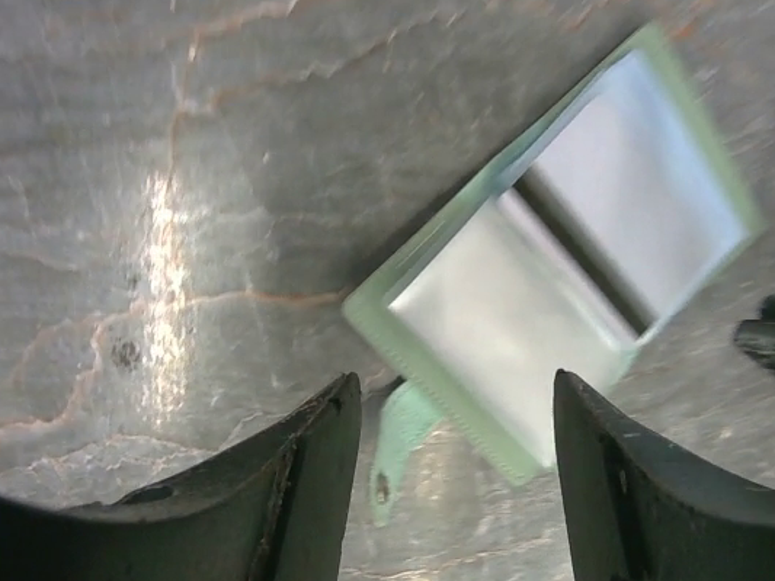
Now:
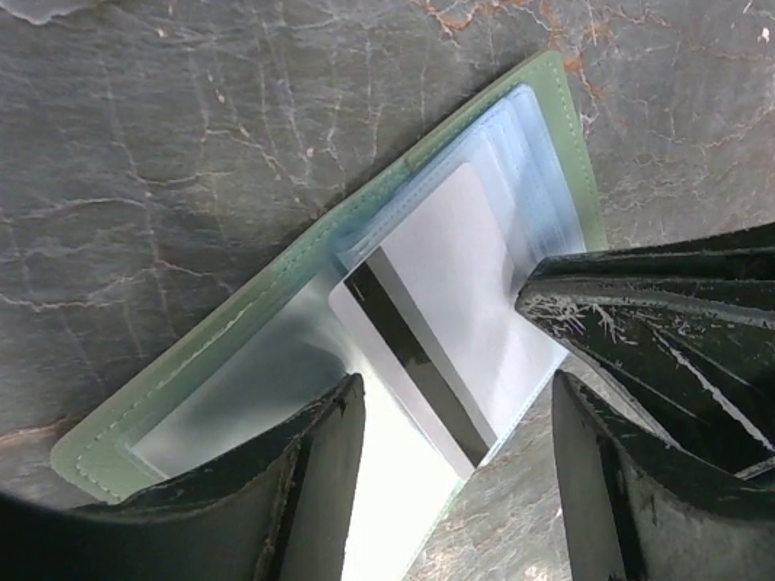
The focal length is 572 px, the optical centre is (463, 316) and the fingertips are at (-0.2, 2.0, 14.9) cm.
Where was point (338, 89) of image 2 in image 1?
[491, 81]
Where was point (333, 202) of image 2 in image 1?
[494, 153]
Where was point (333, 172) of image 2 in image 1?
[492, 136]
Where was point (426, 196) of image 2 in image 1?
[565, 126]
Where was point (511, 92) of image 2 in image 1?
[623, 57]
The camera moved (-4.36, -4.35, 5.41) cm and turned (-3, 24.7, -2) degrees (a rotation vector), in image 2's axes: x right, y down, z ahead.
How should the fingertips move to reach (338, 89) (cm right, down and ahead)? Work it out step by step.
Same point in image 1: (491, 81)
Lens distortion: small
With the camera's turn undone = (491, 81) rotated by (3, -24.7, 2) degrees = (241, 22)
Disparity in x = 241 - 338 = -97 px
Pixels from centre = 241 - 463 = -222 px
Depth = (focal length × move right - pixels from centre × move ahead) / disparity = (572 × (-4.36) - (-222) × 5.41) / (-97) = (-2493.92 - (-1201.02)) / (-97) = -1292.9 / (-97) = 13.3 cm
Right of the camera = (x - centre x) × depth / focal length = (338 - 463) × 13.3 / 572 = -2.9 cm
Down from the camera = (y - centre y) × depth / focal length = (89 - 316) × 13.3 / 572 = -5.3 cm
From the fingertips = (right, down, depth) - fingertips = (-2.9, -5.3, 13.3) - (-0.2, 2.0, 14.9) = (-2.7, -7.3, -1.6) cm
Would the fingertips close on that exact spot? no
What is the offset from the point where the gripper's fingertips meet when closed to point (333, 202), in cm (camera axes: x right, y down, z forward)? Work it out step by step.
Same point in image 1: (494, 153)
Lens distortion: small
With the camera's turn undone = (494, 153) rotated by (3, -24.7, 2) degrees = (242, 103)
Disparity in y = 103 - 202 = -99 px
Pixels from centre = 103 - 316 = -213 px
Depth = (focal length × move down - pixels from centre × move ahead) / disparity = (572 × (-4.35) - (-213) × 5.41) / (-99) = (-2488.2 - (-1152.33)) / (-99) = -1335.87 / (-99) = 13.5 cm
Right of the camera = (x - centre x) × depth / focal length = (333 - 463) × 13.5 / 572 = -3.1 cm
Down from the camera = (y - centre y) × depth / focal length = (202 - 316) × 13.5 / 572 = -2.7 cm
From the fingertips = (right, down, depth) - fingertips = (-3.1, -2.7, 13.5) - (-0.2, 2.0, 14.9) = (-2.9, -4.7, -1.4) cm
Would the fingertips close on that exact spot? no
